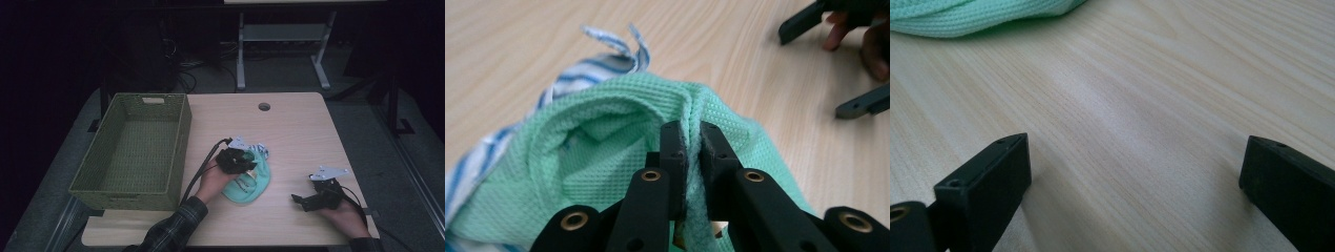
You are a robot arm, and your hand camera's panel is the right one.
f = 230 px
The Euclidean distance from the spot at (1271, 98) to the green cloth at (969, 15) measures 17 cm.
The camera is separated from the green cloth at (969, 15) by 12 cm.
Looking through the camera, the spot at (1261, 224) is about 9 cm away.
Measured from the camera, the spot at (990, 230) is 6 cm away.
